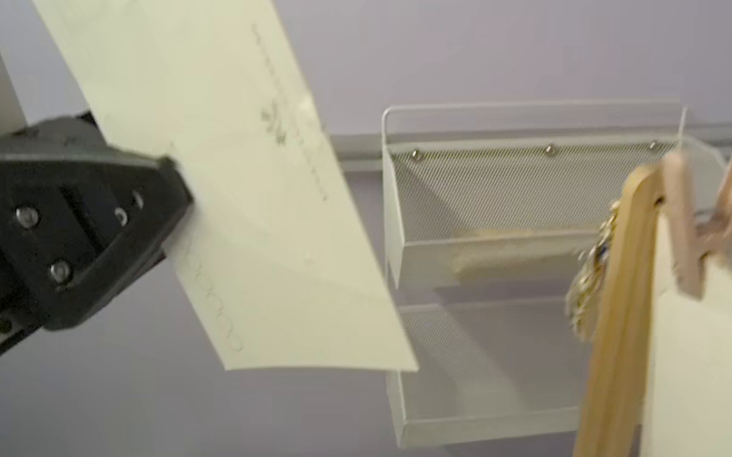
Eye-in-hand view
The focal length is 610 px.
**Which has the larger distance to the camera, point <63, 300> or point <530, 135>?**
point <530, 135>

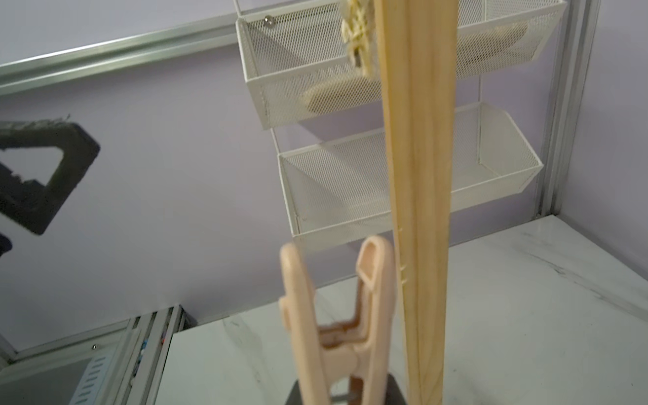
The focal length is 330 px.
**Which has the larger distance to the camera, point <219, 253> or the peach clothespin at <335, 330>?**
point <219, 253>

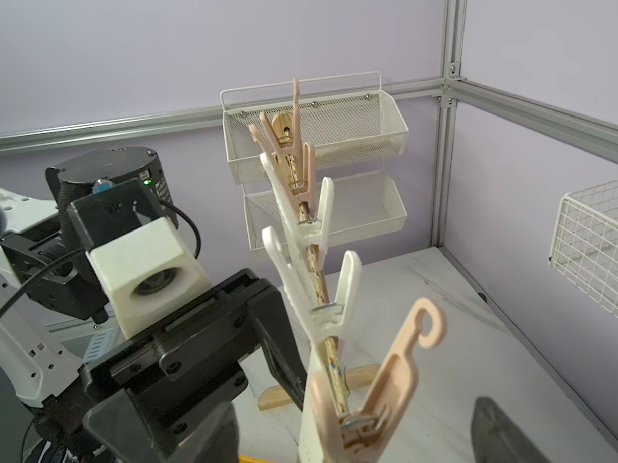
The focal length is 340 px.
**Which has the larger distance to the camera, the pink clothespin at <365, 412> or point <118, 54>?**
point <118, 54>

